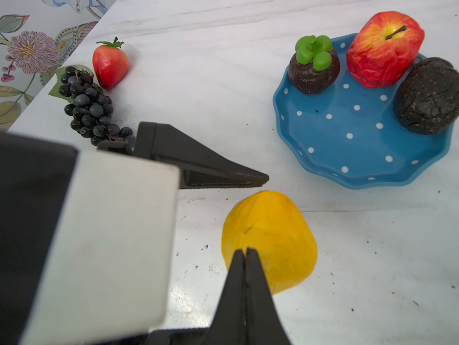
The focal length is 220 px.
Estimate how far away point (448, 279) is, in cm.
20.5
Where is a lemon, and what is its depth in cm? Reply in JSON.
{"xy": [266, 226], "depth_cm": 11.3}
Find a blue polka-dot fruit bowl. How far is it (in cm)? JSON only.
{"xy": [345, 136], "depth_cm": 26.7}
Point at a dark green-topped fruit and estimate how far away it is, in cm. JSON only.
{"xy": [314, 63], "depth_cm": 25.2}
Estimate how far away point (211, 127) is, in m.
0.329
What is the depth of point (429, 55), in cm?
28.8
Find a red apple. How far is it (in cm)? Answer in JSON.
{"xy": [382, 54], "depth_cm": 22.9}
